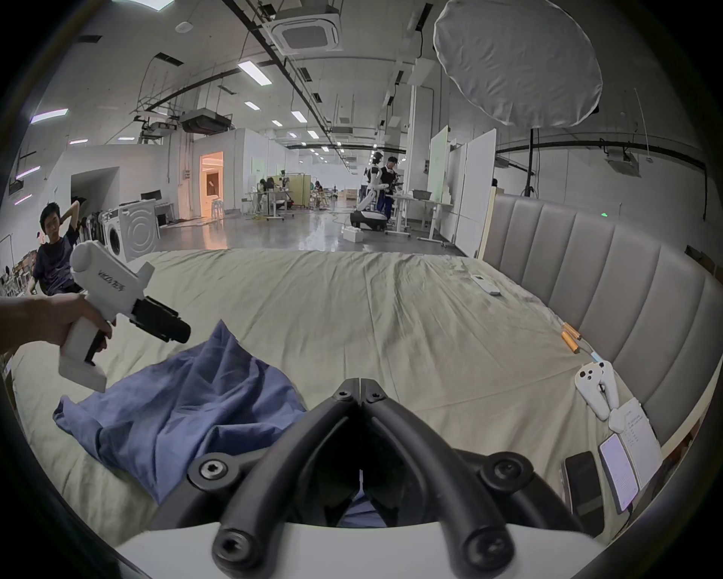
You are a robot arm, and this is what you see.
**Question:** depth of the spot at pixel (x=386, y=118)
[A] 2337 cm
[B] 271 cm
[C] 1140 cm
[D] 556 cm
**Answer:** [D] 556 cm

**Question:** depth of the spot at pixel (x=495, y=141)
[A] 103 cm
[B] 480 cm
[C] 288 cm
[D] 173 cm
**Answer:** [D] 173 cm

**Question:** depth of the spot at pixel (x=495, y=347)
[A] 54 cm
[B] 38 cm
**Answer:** [B] 38 cm

